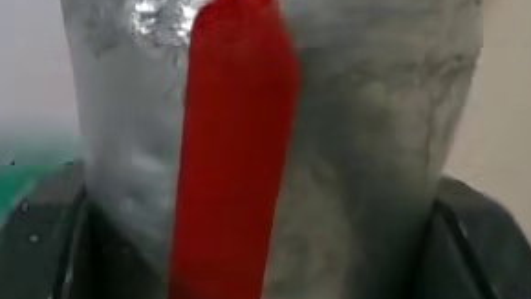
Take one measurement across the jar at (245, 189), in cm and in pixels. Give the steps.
Real size ≈ 3.6 cm
Edge pixels: (87, 176), (430, 205)
Apparent size = √((430 - 87)² + (205 - 176)²) = 344 px
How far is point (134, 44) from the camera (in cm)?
6.5
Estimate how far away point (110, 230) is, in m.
0.076
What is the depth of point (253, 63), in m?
0.061
